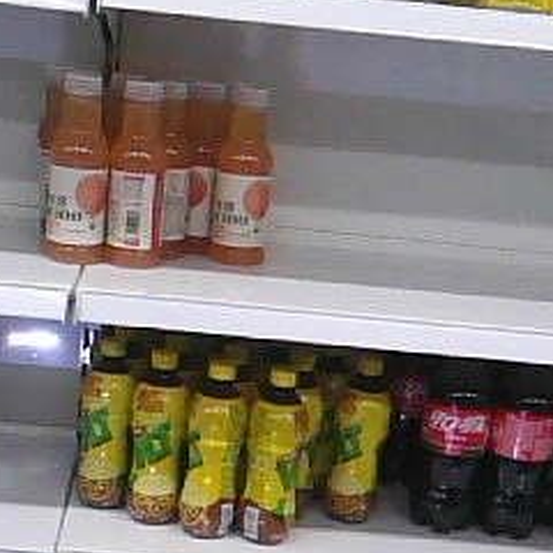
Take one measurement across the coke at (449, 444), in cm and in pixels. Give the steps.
Physical size ≈ 7.6 cm
Edges: (421, 440), (485, 450)
Size in the image = √((485 - 421)² + (450 - 440)²) = 65 px
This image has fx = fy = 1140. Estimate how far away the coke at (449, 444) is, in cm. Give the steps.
Distance = focal length × physical size / size in the image = 1140 × 7.6 / 65 = 133.3 cm
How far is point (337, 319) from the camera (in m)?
1.15
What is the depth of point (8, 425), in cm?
158.2
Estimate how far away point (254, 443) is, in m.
1.28
